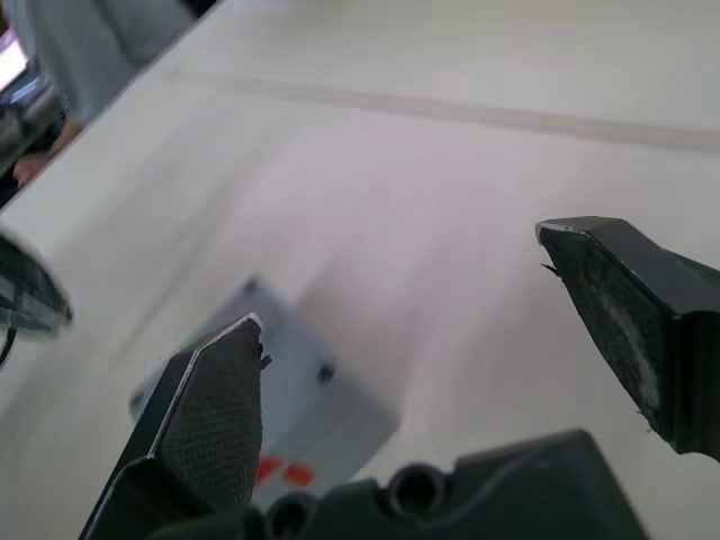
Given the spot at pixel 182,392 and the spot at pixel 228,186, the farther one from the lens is the spot at pixel 228,186.
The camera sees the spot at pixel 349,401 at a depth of 164 mm.
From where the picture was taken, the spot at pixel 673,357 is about 62 mm away.
